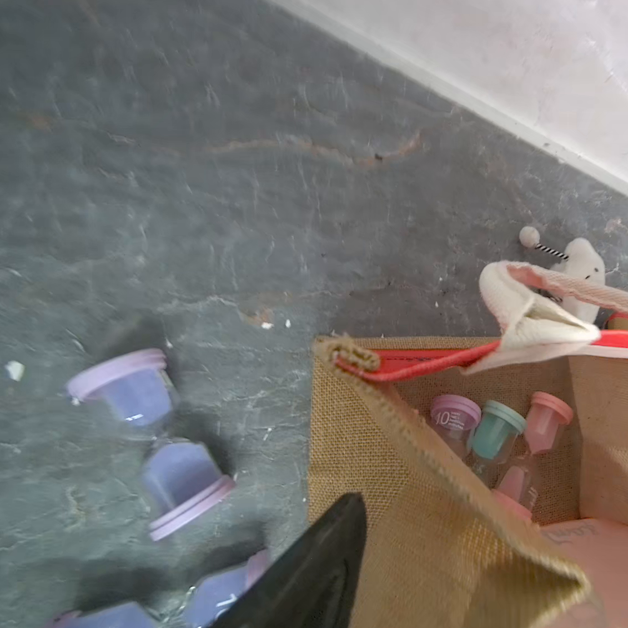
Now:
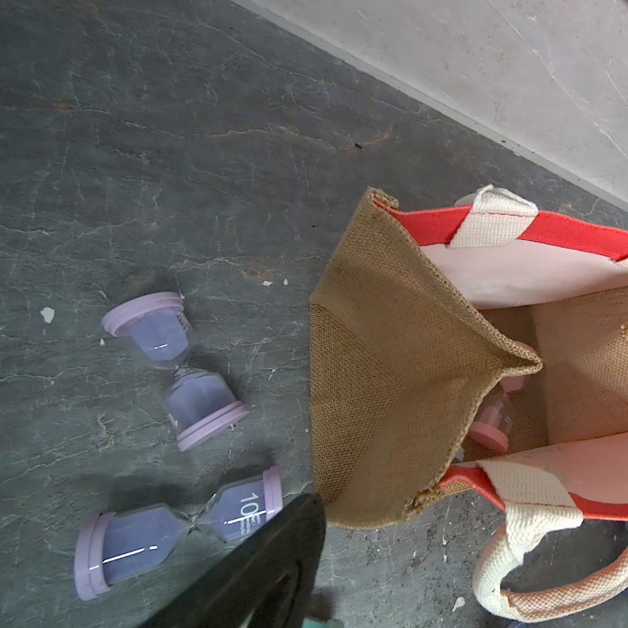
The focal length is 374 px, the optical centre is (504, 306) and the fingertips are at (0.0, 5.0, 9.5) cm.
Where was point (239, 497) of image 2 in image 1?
[216, 598]
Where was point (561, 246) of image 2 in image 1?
[623, 347]
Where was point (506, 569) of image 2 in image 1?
out of view
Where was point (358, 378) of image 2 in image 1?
[360, 453]
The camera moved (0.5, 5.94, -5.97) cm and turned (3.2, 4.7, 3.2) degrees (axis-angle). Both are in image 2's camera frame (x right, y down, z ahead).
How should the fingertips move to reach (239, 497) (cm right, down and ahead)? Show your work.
In image 1: (216, 598)
Lens distortion: small
Corrected for the turn = (216, 598) rotated by (-3.2, -4.7, -3.2) degrees = (167, 675)
Shift in y = 675 − 497 = 178 px
Pixels from centre = 675 − 306 = 369 px
Depth = (focal length × move down − pixels from centre × move ahead) / shift = (374 × 5.94 − 369 × (-5.97)) / 178 = (2221.56 − (-2202.93)) / 178 = 4424.49 / 178 = 24.9 cm
Right of the camera ≈ -17.8 cm
Down from the camera ≈ 11.9 cm
From the fingertips = (right, down, depth) − fingertips = (-17.8, 11.9, 24.9) − (0.0, 5.0, 9.5) = (-17.8, 6.9, 15.4) cm
Is that point where the fingertips would close? no
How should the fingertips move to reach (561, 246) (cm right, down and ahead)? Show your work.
In image 1: (623, 347)
Lens distortion: small
Corrected for the turn = (623, 347) rotated by (-3.2, -4.7, -3.2) degrees = (593, 361)
Shift in y = 361 − 246 = 115 px
Pixels from centre = 361 − 306 = 55 px
Depth = (focal length × move down − pixels from centre × move ahead) / shift = (374 × 5.94 − 55 × (-5.97)) / 115 = (2221.56 − (-328.35)) / 115 = 2549.91 / 115 = 22.2 cm
Right of the camera ≈ 3.4 cm
Down from the camera ≈ -3.3 cm
From the fingertips = (right, down, depth) − fingertips = (3.4, -3.3, 22.2) − (0.0, 5.0, 9.5) = (3.4, -8.3, 12.7) cm
Is that point where the fingertips would close? no
